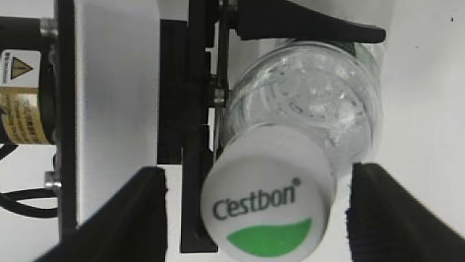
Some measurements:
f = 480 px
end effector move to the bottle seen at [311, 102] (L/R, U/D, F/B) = Right: 1.8cm, up: 0.5cm, forward: 4.7cm
